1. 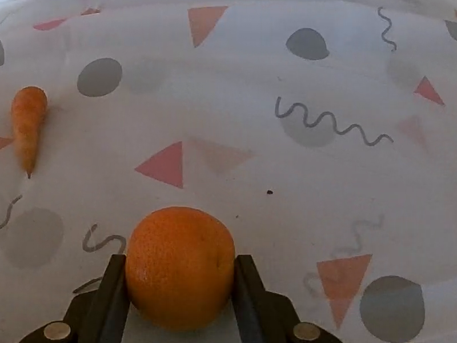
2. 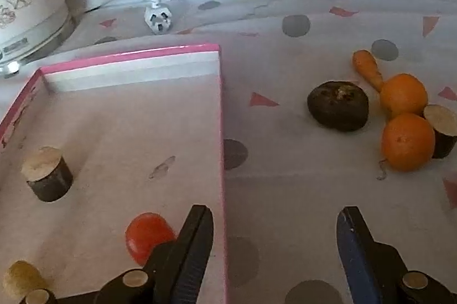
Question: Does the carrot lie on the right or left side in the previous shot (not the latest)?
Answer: left

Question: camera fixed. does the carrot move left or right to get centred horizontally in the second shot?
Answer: left

